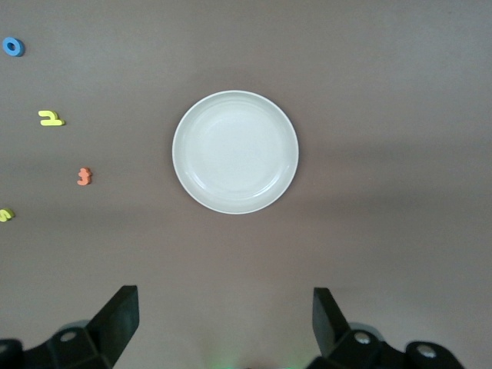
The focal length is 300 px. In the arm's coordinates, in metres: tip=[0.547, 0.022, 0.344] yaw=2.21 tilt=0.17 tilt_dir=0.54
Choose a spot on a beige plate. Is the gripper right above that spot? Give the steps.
Beige plate: pixel (235, 151)
Where the gripper would land: (242, 163)
Offset right in the picture: about -0.011 m
Offset up in the picture: about 0.021 m
Picture right, in the arm's axes = (cos(yaw), sin(yaw)) = (cos(2.21), sin(2.21)) = (-0.597, 0.803)
Picture up, in the arm's axes = (-sin(yaw), cos(yaw)) = (-0.803, -0.597)
Move = offset right * picture right + offset up * picture up = -0.011 * (-0.597, 0.803) + 0.021 * (-0.803, -0.597) = (-0.010, -0.021) m
Goal = tip + move = (0.547, 0.022) + (-0.010, -0.021) = (0.537, 0.001) m
Length of the move = sqrt((-0.010)^2 + (-0.021)^2) = 0.023 m
Lined up (within 0.02 m)? 0.023 >= 0.02, so no
